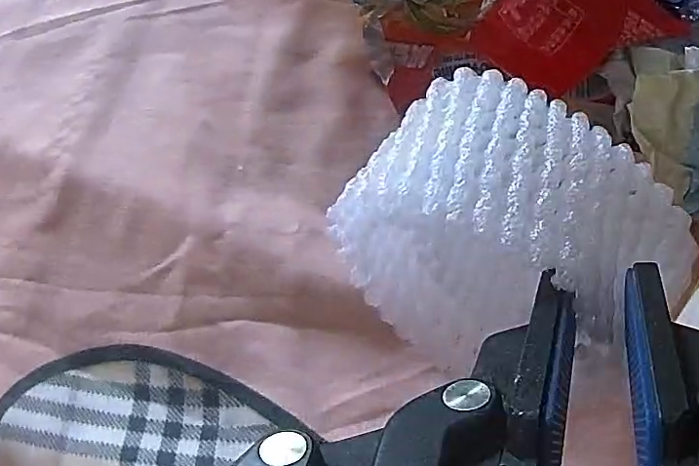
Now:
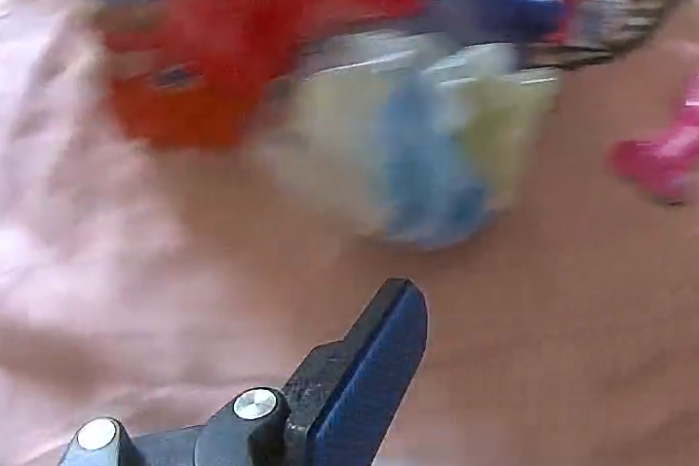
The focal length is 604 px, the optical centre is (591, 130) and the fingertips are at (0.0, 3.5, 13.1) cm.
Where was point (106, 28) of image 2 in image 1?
[369, 22]
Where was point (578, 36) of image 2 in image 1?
out of view
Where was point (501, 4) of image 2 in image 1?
out of view
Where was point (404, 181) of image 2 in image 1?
out of view
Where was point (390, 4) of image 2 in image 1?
[665, 26]
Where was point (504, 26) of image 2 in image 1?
out of view
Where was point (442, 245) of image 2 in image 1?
out of view
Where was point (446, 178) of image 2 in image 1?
out of view
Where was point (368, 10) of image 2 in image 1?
[652, 29]
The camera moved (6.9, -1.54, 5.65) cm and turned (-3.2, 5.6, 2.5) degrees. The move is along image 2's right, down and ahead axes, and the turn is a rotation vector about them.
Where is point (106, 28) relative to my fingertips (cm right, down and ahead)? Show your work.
In image 1: (369, 22)
Lens distortion: too large to triangulate
Depth by eye ~ 16.2 cm
Right of the camera ~ -17.4 cm
Down from the camera ~ -3.6 cm
From the fingertips = (right, down, depth) - fingertips = (-17.4, -3.6, 16.2) - (0.0, 3.5, 13.1) = (-17.4, -7.1, 3.1) cm
If I closed now, would that point be between the fingertips? no
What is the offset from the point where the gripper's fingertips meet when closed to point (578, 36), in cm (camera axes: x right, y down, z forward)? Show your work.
In image 1: out of view, so can't triangulate
Depth by eye ~ 28.2 cm
Right of the camera = (x - centre x) * depth / focal length = (578 - 591) * 28.2 / 604 = -0.6 cm
Down from the camera = (y - centre y) * depth / focal length = (36 - 130) * 28.2 / 604 = -4.4 cm
From the fingertips = (right, down, depth) - fingertips = (-0.6, -4.4, 28.2) - (0.0, 3.5, 13.1) = (-0.6, -7.9, 15.1) cm
If I closed now, would that point be between the fingertips? no
